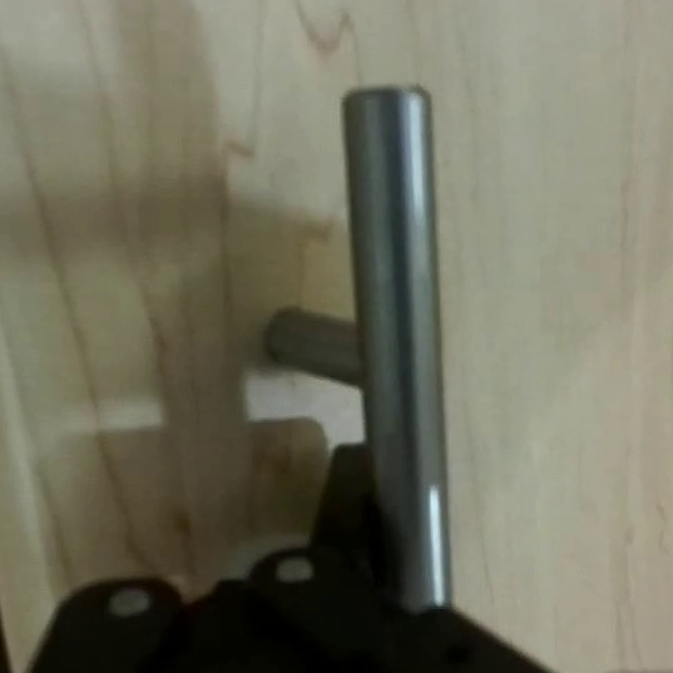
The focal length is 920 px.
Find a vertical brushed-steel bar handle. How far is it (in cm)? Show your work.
Location: (385, 112)
Edges: (360, 350), (439, 345)
Size in pixels = √((439 - 360)² + (350 - 345)²) = 79 px
Actual size ≈ 1.1 cm
Distance from the camera = focal length × actual size / size in pixels = 920 × 1.1 / 79 = 12.8 cm
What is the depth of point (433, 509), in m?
0.134
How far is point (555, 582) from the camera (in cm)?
26.4
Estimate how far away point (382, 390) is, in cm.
12.9
